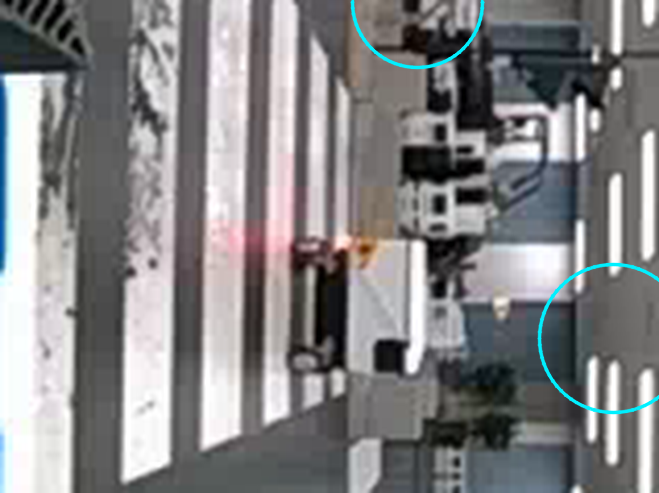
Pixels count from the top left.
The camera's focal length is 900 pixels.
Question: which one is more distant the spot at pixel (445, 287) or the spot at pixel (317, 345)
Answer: spot at pixel (445, 287)

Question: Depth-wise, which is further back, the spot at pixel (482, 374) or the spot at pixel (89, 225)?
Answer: spot at pixel (482, 374)

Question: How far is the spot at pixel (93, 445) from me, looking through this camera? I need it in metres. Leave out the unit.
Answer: 2.52

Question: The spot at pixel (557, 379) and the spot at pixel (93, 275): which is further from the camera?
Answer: spot at pixel (557, 379)

